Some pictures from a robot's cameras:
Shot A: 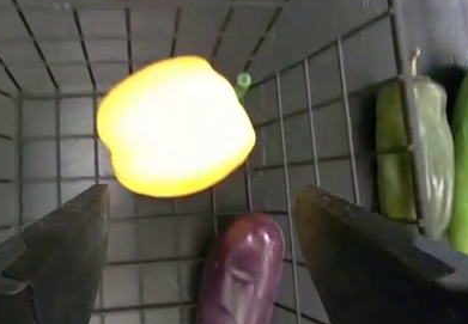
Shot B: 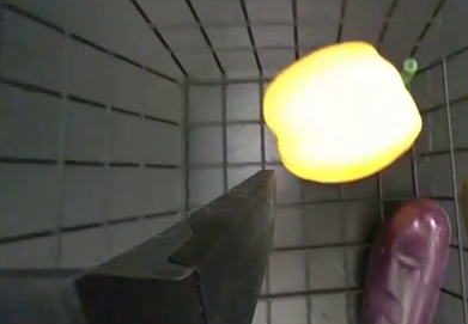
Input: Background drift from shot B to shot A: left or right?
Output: left
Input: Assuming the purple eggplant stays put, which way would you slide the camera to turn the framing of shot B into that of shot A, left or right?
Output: right
